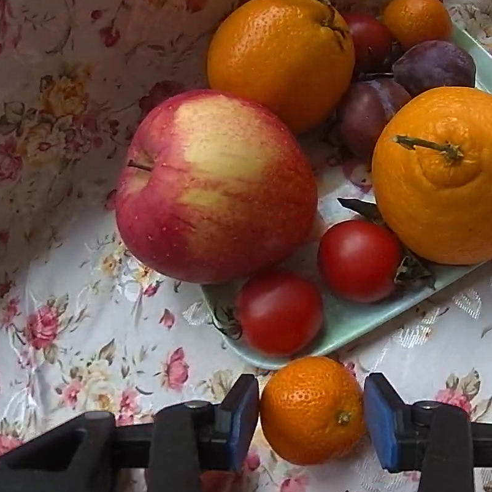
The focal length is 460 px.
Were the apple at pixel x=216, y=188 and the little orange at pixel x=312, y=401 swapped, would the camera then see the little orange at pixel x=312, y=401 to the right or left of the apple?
Left

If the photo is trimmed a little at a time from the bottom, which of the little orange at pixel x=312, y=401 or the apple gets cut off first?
The little orange

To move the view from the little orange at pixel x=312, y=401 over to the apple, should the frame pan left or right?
Left

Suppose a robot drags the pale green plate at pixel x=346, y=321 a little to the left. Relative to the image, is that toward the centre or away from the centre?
Toward the centre

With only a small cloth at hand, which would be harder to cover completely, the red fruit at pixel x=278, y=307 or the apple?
The apple

